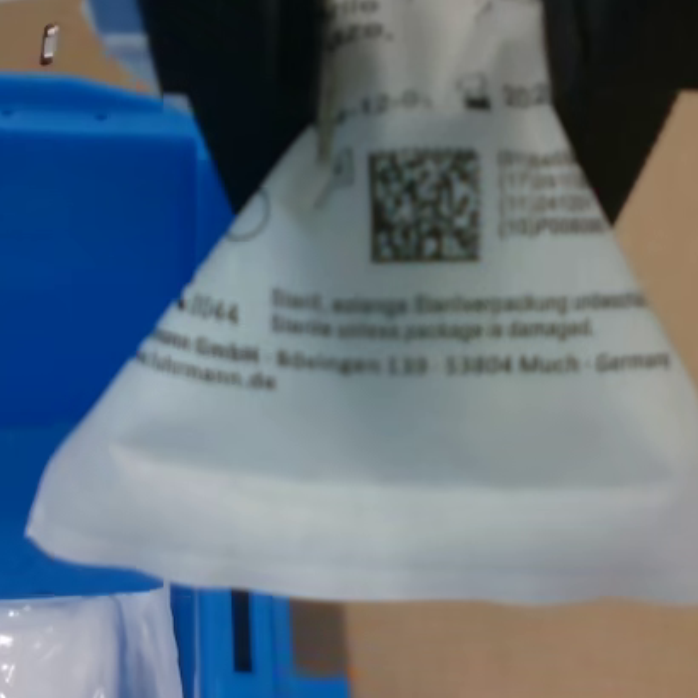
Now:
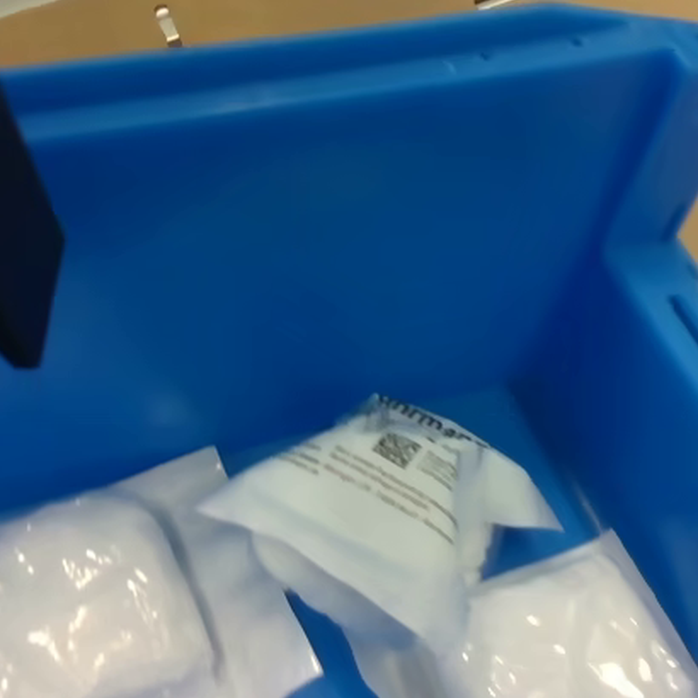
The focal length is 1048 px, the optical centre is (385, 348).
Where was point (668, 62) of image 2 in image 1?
[193, 152]
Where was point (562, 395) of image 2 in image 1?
hidden
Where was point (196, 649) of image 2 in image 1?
out of view
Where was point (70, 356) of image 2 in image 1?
out of view
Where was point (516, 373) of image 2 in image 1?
hidden
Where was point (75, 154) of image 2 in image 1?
out of view
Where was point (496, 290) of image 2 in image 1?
[110, 331]
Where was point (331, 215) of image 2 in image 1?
out of view
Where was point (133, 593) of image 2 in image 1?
out of view
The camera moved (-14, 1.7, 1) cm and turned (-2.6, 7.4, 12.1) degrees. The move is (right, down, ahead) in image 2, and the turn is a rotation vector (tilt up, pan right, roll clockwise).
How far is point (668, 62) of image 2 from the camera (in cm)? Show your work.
In image 1: (193, 152)
Lens distortion: small
Corrected for the turn = (193, 152) rotated by (2.6, -7.4, -12.1) degrees = (3, 156)
Shift in x = 3 - 668 = -665 px
Pixels from centre = 3 - 385 = -382 px
Depth = (focal length * move right - pixels from centre * move ahead) / shift = (1048 * (-14) - (-382) * 1) / (-665) = (-14672 - (-382)) / (-665) = -14290 / (-665) = 21.5 cm
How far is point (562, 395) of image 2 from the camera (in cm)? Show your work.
In image 1: hidden, so can't triangulate
Depth by eye: about 29.6 cm
